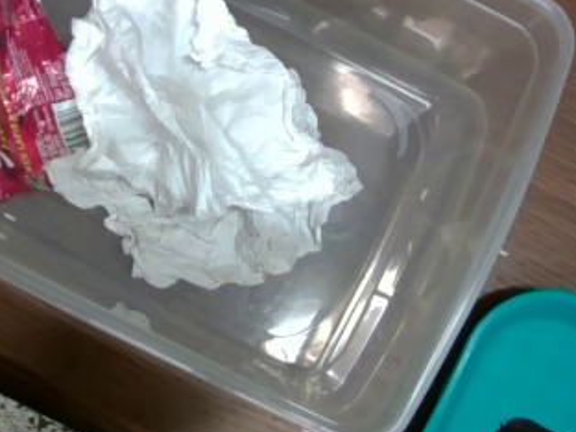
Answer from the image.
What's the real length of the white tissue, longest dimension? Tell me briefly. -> It measures roughly 16.3cm.
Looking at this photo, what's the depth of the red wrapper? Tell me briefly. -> Its depth is about 29.6cm.
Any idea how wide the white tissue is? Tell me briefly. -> roughly 11.5cm
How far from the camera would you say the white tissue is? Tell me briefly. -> I'd estimate 28.7cm.
